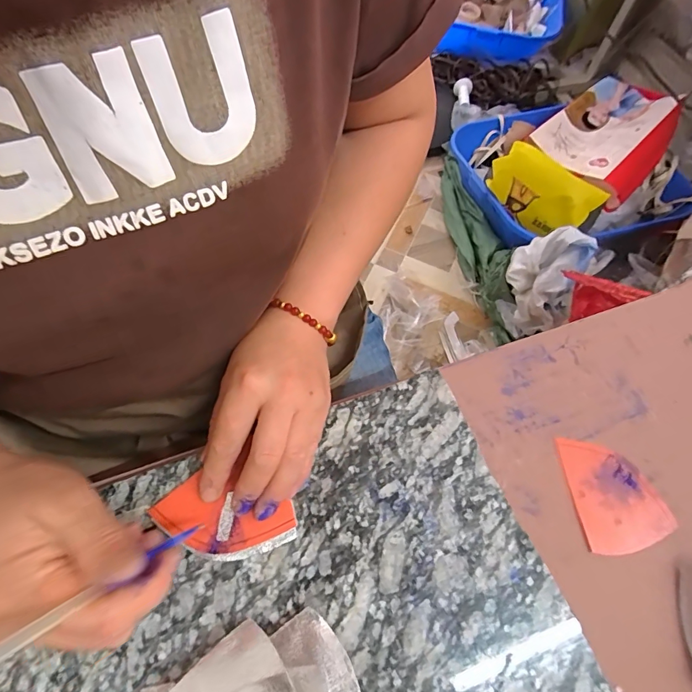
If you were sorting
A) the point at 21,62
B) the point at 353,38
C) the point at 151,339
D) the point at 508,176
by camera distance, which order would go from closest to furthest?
the point at 21,62, the point at 353,38, the point at 151,339, the point at 508,176

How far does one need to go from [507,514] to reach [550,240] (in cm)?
80.4

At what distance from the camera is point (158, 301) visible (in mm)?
226

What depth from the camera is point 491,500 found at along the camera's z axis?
283 millimetres

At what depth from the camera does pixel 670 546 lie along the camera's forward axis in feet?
0.93

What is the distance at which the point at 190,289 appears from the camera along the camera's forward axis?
23.0 cm

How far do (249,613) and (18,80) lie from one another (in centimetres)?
28.6

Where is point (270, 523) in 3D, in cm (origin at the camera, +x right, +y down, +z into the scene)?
(-4.9, 11.5, 26.6)

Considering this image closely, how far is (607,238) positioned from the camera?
3.920ft

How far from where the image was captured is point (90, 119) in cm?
16.5

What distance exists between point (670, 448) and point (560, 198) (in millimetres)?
833

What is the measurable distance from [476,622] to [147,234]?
288 mm

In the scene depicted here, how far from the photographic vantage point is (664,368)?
0.34m

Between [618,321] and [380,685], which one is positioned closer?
[380,685]

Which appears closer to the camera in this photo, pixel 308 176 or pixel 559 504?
pixel 308 176

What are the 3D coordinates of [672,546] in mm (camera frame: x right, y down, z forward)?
(225, 138, 283)

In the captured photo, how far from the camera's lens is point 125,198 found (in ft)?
0.62

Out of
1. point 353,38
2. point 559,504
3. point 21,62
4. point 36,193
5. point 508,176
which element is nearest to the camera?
point 21,62

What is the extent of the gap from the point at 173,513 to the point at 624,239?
52.10 inches

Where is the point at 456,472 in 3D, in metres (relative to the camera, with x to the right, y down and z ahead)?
(0.078, 0.089, 0.290)

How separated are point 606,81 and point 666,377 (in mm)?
1253

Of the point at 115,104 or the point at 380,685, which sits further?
the point at 380,685

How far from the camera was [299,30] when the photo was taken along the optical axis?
0.19 meters
